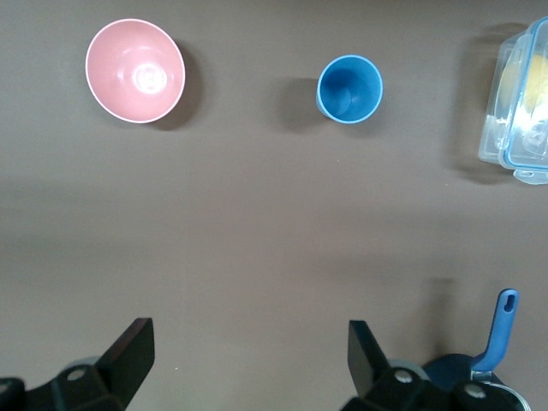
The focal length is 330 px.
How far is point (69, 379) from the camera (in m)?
0.101
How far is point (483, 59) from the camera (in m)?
0.512
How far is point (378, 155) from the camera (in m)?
0.538
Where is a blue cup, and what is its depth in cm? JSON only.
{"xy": [348, 93], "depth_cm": 50.9}
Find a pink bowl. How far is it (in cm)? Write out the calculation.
Position in the image: (134, 62)
Edges: (101, 104), (169, 36)
Span in the image = sqrt((169 - 101)^2 + (104 - 36)^2) = 96 px
Real span ≈ 13.3 cm
Depth = focal length * real span / span in the image = 330 * 13.3 / 96 = 45.7 cm
